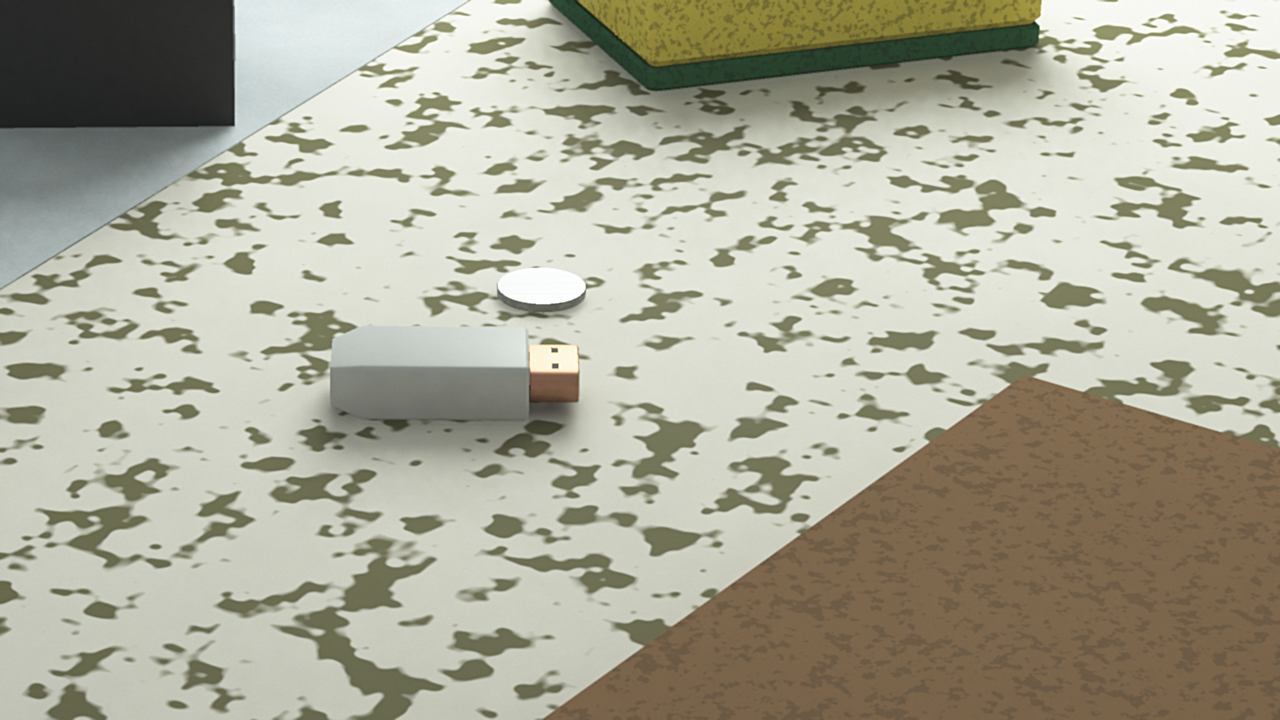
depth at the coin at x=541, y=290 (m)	0.764
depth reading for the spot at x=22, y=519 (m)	0.668
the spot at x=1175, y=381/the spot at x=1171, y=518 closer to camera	spot at x=1171, y=518
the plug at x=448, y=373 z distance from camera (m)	0.706
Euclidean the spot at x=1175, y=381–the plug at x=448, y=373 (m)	0.149
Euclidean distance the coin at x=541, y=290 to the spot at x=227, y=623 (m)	0.151
